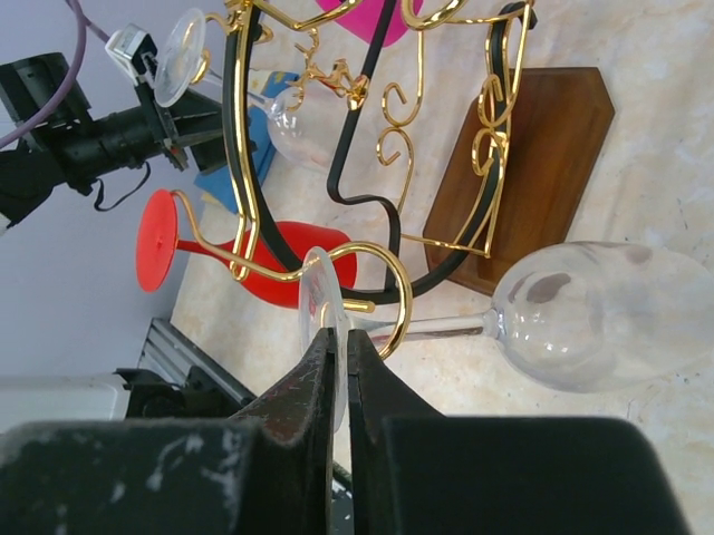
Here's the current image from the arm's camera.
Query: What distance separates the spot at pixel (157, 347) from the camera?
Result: The spot at pixel (157, 347) appears at a camera distance of 33.0 in.
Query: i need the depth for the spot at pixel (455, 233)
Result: The range from the camera to the spot at pixel (455, 233) is 16.5 in.
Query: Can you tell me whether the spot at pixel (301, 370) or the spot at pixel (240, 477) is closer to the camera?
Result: Between the spot at pixel (240, 477) and the spot at pixel (301, 370), the nearer to the camera turns out to be the spot at pixel (240, 477).
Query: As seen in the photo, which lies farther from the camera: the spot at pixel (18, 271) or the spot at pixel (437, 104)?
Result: Of the spot at pixel (18, 271) and the spot at pixel (437, 104), the one with the larger depth is the spot at pixel (18, 271).
